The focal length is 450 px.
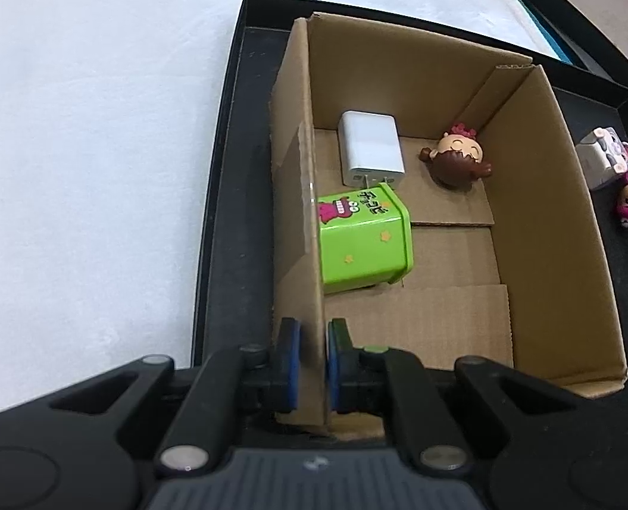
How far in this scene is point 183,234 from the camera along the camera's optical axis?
0.844 feet

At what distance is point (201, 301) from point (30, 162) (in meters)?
0.157

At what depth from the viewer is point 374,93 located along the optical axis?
0.861 ft

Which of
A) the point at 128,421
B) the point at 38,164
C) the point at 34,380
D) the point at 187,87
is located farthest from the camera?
the point at 187,87

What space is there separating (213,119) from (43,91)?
0.445ft

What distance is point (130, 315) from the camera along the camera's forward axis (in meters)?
0.236

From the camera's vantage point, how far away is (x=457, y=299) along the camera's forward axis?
265 mm

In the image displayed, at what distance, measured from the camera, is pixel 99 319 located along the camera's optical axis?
0.756ft

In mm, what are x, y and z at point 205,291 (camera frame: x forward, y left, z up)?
(242, 61, -21)

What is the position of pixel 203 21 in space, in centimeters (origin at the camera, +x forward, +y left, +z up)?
(31.4, 9.0, 18.7)

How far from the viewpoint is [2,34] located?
10.76 inches

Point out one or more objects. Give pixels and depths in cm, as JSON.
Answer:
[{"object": "green tin", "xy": [363, 237], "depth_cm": 21.7}, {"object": "white charger", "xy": [372, 146], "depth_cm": 26.9}, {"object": "black tray", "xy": [225, 184], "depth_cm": 27.2}, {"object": "brown-haired doll", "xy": [457, 163], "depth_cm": 27.6}, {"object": "cardboard box", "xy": [546, 207], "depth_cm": 24.1}]

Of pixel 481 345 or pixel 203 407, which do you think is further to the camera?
pixel 481 345

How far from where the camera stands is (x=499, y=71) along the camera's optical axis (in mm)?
243

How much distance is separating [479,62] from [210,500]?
265mm

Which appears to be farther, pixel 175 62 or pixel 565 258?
pixel 175 62

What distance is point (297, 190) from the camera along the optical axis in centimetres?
17.3

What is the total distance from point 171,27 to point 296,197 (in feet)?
0.757
